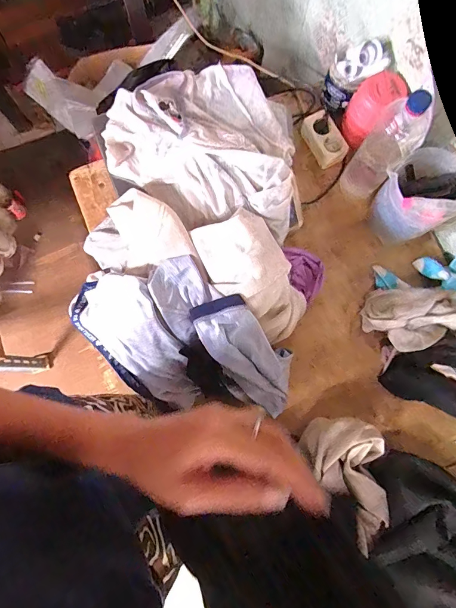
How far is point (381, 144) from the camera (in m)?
0.58
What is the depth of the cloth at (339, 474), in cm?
58.3
